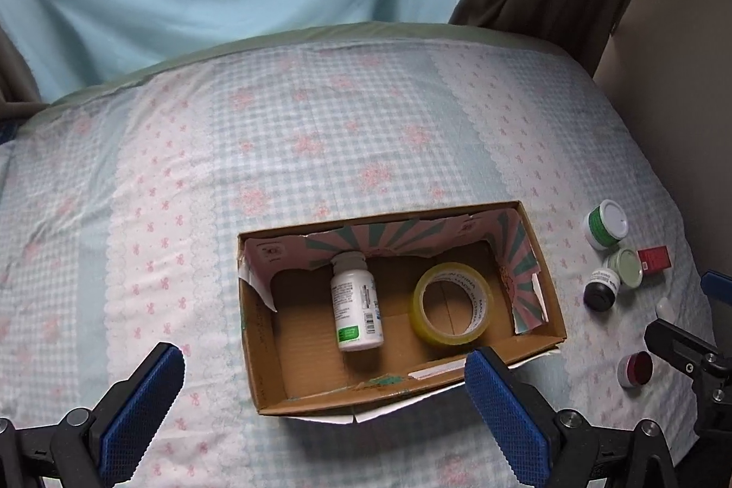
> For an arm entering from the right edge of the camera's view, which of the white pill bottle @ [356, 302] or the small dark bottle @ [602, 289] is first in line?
the small dark bottle
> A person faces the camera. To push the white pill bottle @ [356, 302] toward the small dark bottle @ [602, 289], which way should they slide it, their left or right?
left
